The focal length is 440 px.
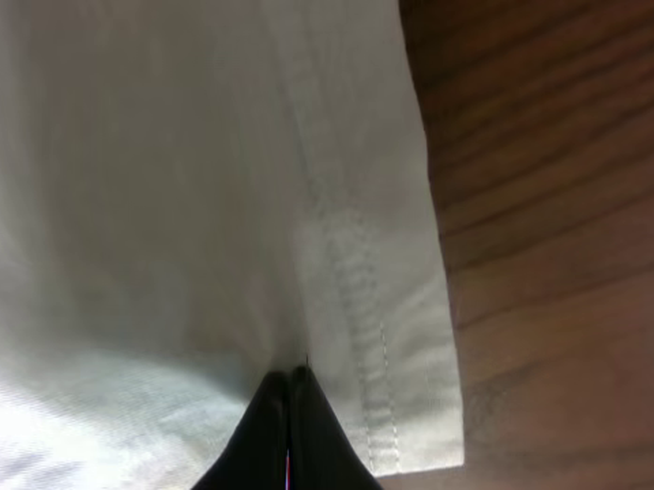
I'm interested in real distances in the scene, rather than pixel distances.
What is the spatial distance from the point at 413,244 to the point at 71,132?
0.065m

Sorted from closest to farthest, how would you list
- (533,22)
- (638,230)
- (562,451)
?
1. (533,22)
2. (638,230)
3. (562,451)

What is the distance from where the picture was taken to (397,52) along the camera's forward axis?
7.2cm

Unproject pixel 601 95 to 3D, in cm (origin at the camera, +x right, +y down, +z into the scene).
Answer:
(4.7, -2.6, 8.0)

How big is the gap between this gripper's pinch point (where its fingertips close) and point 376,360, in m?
0.021

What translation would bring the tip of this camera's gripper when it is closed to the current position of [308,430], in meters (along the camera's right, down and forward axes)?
(0.006, -0.006, -0.028)

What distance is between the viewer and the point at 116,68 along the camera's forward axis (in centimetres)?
6.7

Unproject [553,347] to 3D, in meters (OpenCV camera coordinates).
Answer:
(0.051, 0.023, 0.104)

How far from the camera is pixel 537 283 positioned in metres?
0.096

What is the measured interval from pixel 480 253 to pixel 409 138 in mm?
28

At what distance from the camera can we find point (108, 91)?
0.225 ft

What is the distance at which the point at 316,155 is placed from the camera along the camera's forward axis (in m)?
0.078

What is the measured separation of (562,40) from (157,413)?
0.351ft

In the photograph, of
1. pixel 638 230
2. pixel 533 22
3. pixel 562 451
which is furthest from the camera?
pixel 562 451

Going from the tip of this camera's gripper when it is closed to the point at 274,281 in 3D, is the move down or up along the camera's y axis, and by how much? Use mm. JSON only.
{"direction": "up", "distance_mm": 27}

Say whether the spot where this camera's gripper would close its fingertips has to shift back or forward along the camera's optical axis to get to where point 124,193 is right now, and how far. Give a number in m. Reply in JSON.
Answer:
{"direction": "back", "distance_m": 0.018}

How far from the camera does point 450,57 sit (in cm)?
7.3

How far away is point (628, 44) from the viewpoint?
0.252 feet

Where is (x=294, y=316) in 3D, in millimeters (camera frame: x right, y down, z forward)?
(-7, 14, 89)

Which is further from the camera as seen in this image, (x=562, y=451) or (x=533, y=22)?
(x=562, y=451)

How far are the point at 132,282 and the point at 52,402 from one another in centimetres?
3.6

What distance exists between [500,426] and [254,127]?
0.309 ft

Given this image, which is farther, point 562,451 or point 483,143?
point 562,451

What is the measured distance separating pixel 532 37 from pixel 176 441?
0.109 meters

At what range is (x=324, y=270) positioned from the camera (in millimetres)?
86

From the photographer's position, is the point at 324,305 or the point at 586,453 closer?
the point at 324,305

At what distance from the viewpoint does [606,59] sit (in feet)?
0.254
